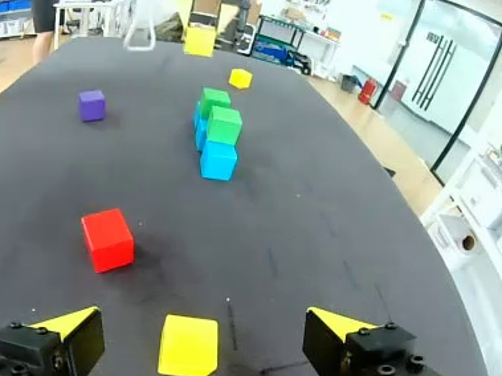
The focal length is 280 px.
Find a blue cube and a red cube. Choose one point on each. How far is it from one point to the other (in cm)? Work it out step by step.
Blue cube: at (219, 160), depth ≈ 27.7 cm
Red cube: at (109, 240), depth ≈ 17.5 cm
Gap across the image ≈ 10.2 cm
Depth gap = 27.7 − 17.5 = 10.2 cm
Straight-line distance = √(gap across the image² + depth gap²) = √(10.2² + 10.2²) = 14.4 cm
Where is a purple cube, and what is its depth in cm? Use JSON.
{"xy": [92, 101], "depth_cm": 30.0}
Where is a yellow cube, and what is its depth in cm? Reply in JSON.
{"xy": [188, 339], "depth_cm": 14.2}
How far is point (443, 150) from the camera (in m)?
2.498
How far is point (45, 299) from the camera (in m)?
0.161
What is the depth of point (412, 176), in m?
2.400
